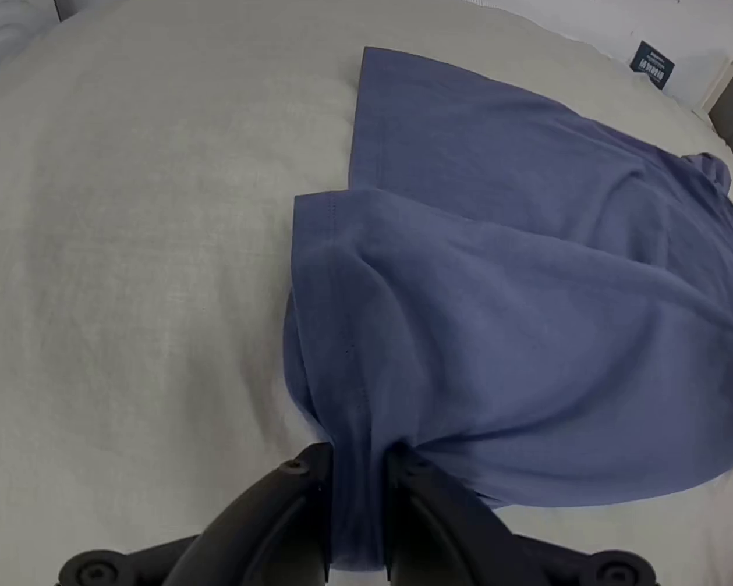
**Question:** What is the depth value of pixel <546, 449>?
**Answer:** 5.6 in

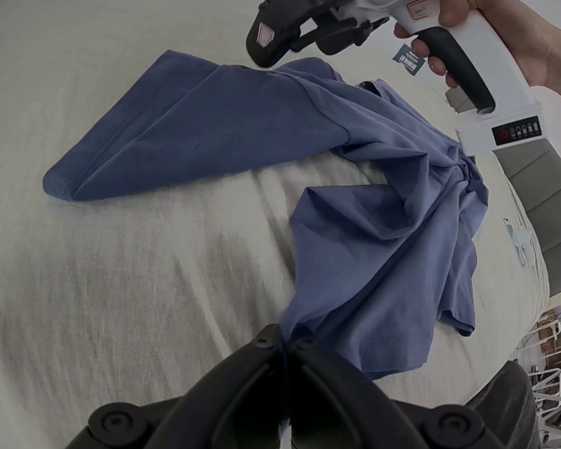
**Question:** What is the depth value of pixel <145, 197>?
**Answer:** 5.1 in

